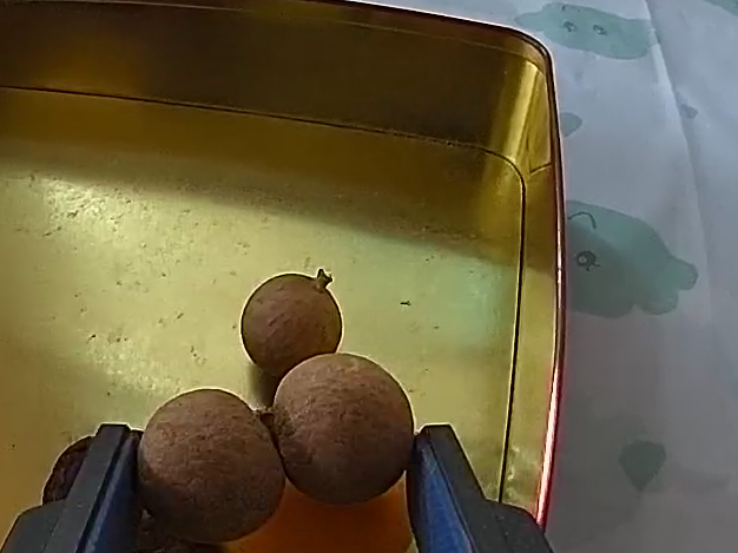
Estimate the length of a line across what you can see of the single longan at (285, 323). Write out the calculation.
Real size ≈ 2.4 cm
Edges: (244, 347), (334, 297)
Size in pixels = √((334 - 244)² + (347 - 297)²) = 103 px
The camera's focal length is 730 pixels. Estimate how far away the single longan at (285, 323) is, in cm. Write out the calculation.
Depth = focal length · real size / size in pixels = 730 · 2.4 / 103 = 17.0 cm
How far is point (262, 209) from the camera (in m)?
0.218
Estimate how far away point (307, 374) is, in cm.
11.6
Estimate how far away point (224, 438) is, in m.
0.108
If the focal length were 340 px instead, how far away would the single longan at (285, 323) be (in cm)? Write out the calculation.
Depth = focal length · real size / size in pixels = 340 · 2.4 / 103 = 7.9 cm
